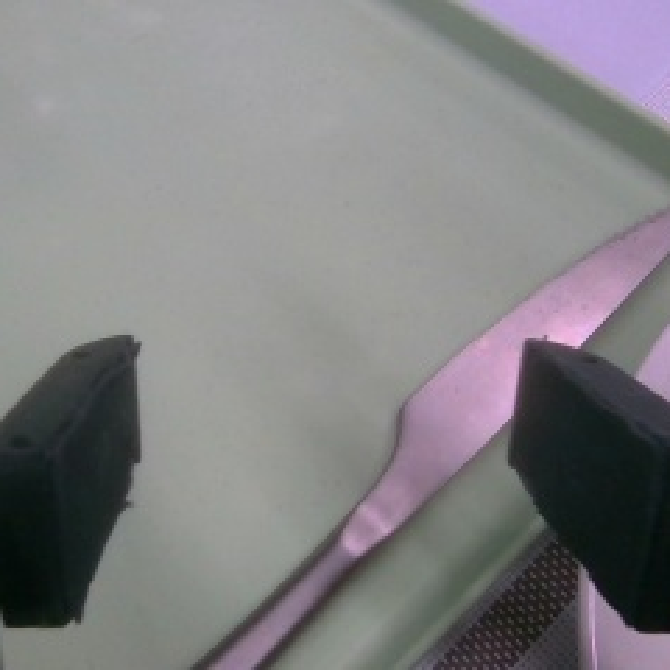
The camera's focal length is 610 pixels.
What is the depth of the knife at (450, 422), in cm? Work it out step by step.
Actual span ≈ 2.1 cm
Edges: (418, 391), (479, 451)
Apparent span = √((479 - 418)² + (451 - 391)²) = 86 px
Depth = focal length × actual span / apparent span = 610 × 2.1 / 86 = 14.9 cm
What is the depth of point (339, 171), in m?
0.187
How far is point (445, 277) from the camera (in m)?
0.170
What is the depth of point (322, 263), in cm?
17.7
